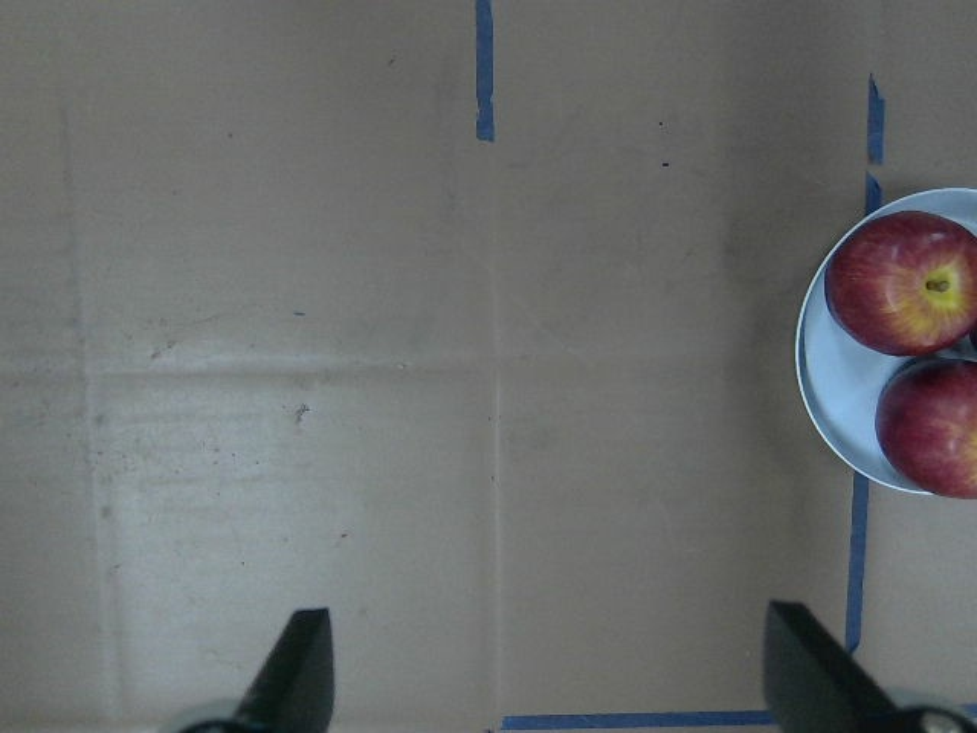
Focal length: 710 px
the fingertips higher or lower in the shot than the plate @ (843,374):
lower
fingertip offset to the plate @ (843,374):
20.0 cm to the right, 2.6 cm up, 27.7 cm forward
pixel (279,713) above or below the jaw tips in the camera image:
below
